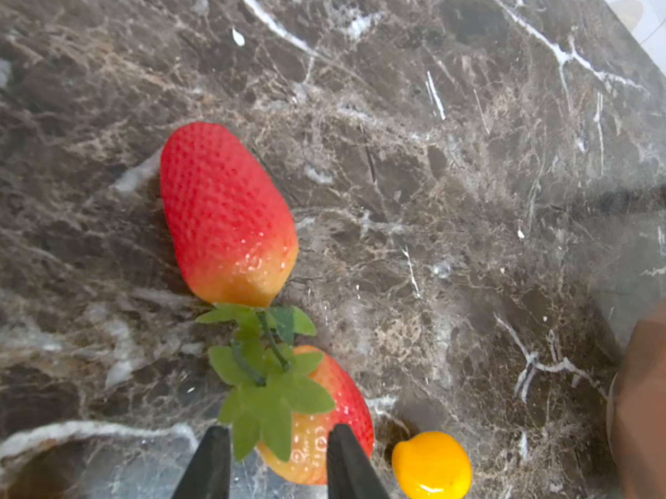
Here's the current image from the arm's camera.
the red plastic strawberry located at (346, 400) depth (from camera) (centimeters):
12.4
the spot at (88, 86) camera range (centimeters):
10.5
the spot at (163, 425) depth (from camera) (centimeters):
11.4
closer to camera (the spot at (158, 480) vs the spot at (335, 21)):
spot at (158, 480)
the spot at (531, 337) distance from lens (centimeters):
25.3
